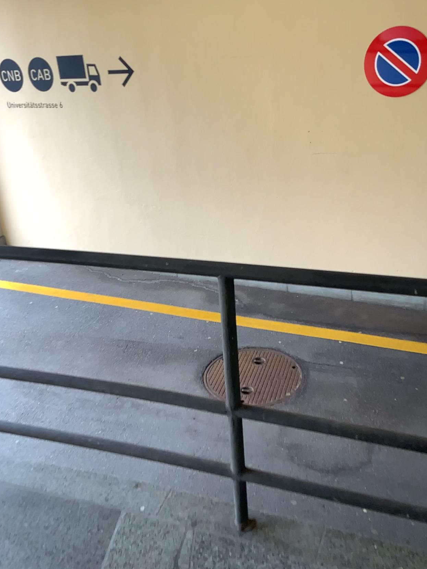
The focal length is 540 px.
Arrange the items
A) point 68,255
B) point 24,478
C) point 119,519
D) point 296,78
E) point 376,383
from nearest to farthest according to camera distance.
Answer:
point 68,255
point 119,519
point 24,478
point 376,383
point 296,78

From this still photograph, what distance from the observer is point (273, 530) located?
176cm

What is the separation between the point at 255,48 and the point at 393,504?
3.97m

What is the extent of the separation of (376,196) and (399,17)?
1.36 m

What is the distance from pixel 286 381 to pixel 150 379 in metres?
1.05

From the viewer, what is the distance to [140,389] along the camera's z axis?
1.64 metres

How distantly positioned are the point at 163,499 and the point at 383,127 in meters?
3.49

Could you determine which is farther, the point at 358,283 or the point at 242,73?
the point at 242,73

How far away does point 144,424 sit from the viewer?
11.4 feet

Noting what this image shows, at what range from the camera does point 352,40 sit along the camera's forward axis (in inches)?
163

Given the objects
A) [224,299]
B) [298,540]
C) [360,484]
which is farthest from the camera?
[360,484]

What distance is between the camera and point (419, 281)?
129cm

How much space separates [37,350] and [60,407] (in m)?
1.02

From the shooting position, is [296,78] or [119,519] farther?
[296,78]

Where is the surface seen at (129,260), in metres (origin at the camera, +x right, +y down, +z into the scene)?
(-0.23, -0.06, 1.48)

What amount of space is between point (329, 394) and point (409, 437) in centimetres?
235

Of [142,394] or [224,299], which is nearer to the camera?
[224,299]

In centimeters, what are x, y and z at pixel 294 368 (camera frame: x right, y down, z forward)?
(61, 64, 414)

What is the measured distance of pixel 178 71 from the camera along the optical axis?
4.92 m

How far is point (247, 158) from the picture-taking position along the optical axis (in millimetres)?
4964

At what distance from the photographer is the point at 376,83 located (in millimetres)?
4153

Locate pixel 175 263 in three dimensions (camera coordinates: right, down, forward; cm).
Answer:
(-10, -5, 141)

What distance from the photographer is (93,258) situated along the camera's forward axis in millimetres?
1526
